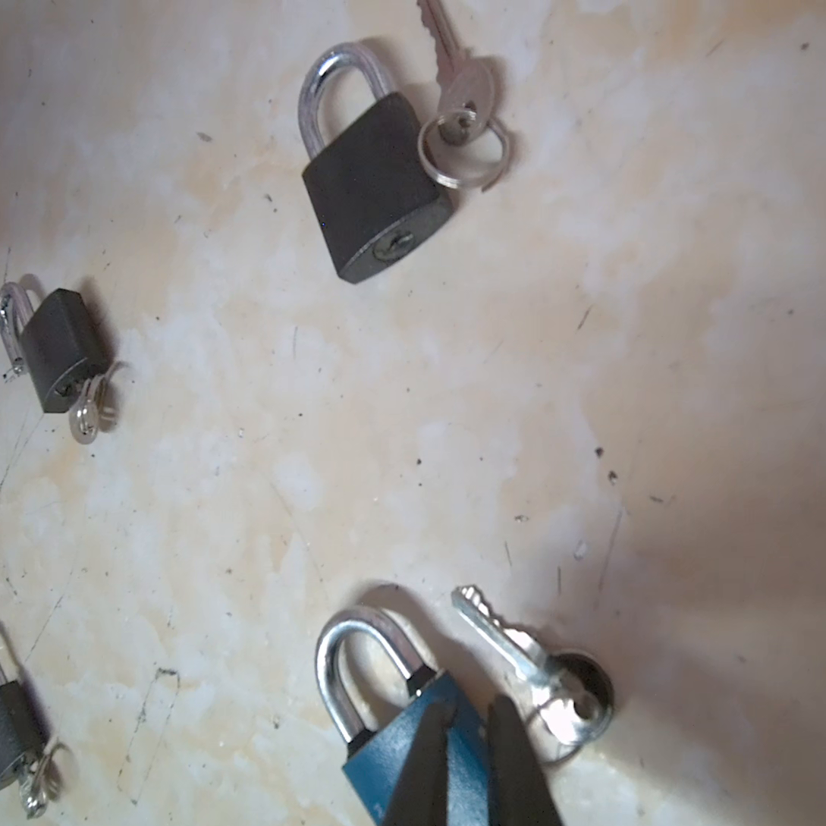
When handing tools across in bottom-to-top image order, which of the black padlock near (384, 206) or the silver shackle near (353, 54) passes over first? Return JSON.
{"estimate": "the black padlock"}
Scanning the photo from top to bottom, which of the black padlock or the silver shackle would you reach first? Return JSON.
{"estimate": "the silver shackle"}
